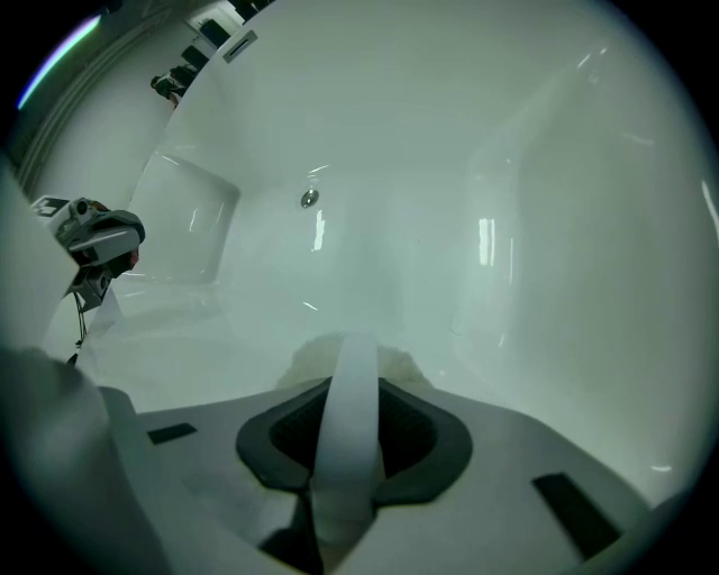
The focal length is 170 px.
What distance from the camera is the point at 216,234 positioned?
2.006 feet

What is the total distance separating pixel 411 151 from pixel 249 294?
2.099 feet

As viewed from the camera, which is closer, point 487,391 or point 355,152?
point 487,391

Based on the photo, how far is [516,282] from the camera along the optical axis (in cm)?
26.0

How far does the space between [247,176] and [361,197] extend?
1.681ft

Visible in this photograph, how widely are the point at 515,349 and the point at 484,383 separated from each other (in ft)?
0.28

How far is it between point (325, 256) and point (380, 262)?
0.15 meters

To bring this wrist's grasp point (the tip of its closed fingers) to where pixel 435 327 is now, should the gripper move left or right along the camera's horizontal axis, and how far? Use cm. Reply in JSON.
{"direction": "right", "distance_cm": 16.0}

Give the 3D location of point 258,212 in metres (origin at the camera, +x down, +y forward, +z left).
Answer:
(-0.328, 0.575, 0.401)

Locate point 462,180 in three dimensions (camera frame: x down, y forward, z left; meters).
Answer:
(-0.279, 0.328, -0.246)

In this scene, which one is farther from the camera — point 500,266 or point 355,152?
point 355,152

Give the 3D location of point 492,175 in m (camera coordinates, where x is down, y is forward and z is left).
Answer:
(-0.280, 0.288, -0.309)

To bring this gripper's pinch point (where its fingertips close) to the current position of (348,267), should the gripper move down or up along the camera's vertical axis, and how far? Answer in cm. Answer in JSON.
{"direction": "up", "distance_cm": 12.1}

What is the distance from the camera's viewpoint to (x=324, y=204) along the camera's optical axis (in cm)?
47.1

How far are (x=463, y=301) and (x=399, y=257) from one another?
16.7 centimetres

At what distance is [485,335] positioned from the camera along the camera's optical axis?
0.924 ft

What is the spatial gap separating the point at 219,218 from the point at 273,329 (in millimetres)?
626

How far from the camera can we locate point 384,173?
15.98 inches

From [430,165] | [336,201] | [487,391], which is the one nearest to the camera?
[487,391]

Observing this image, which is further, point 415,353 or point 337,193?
point 337,193

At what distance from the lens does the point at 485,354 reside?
274 mm

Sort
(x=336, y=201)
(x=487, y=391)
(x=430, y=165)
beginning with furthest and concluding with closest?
(x=336, y=201) > (x=430, y=165) > (x=487, y=391)

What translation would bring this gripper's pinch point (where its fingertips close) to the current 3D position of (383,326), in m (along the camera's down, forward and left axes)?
(0.014, 0.254, -0.057)

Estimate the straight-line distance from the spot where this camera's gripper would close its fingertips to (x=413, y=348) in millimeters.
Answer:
258

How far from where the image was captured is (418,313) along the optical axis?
13.55 inches

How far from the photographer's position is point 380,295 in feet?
1.24

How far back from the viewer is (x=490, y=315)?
284 millimetres
